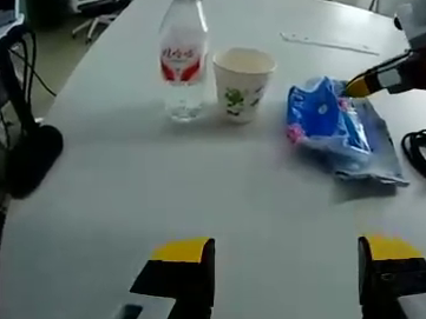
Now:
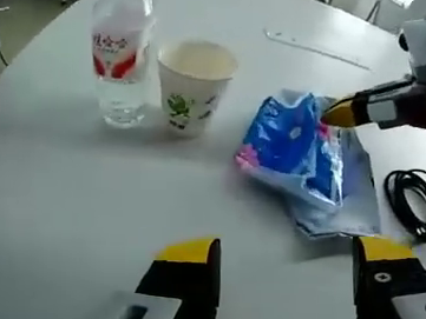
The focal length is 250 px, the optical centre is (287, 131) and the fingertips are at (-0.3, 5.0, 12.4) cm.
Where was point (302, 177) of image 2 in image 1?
[343, 137]
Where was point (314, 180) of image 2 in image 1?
[350, 139]
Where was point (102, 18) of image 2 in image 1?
[163, 37]
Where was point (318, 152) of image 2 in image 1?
[345, 119]
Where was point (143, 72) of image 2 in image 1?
[204, 74]
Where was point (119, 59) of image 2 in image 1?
[187, 65]
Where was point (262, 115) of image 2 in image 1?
[292, 101]
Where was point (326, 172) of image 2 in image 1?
[353, 133]
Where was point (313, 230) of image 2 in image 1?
[351, 174]
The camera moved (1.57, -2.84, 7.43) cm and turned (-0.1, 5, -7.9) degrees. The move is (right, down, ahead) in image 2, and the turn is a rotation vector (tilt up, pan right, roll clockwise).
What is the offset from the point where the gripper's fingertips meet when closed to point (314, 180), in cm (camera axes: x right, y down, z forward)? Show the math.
Same point in image 1: (350, 139)
Lens distortion: small
Without the rotation = (350, 139) rotated by (0.1, -5, 7.9) degrees = (326, 145)
Parallax in y = 145 - 180 = -35 px
Pixels from centre = 145 - 131 = 14 px
Depth = (focal length * move down - pixels from centre * move ahead) / parallax = (250 * (-2.84) - 14 * 7.43) / (-35) = (-710 - 104.02) / (-35) = -814.02 / (-35) = 23.3 cm
Right of the camera ~ 2.6 cm
Down from the camera ~ 4.7 cm
From the fingertips = (right, down, depth) - fingertips = (2.6, 4.7, 23.3) - (-0.3, 5.0, 12.4) = (2.9, -0.3, 10.9) cm
Would the fingertips close on that exact spot? no
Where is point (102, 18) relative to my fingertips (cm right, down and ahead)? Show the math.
Same point in image 1: (163, 37)
Lens distortion: too large to triangulate
Depth ~ 13.3 cm
Right of the camera ~ -13.7 cm
Down from the camera ~ -8.4 cm
From the fingertips = (right, down, depth) - fingertips = (-13.7, -8.4, 13.3) - (-0.3, 5.0, 12.4) = (-13.4, -13.4, 0.9) cm
Would the fingertips close on that exact spot? no
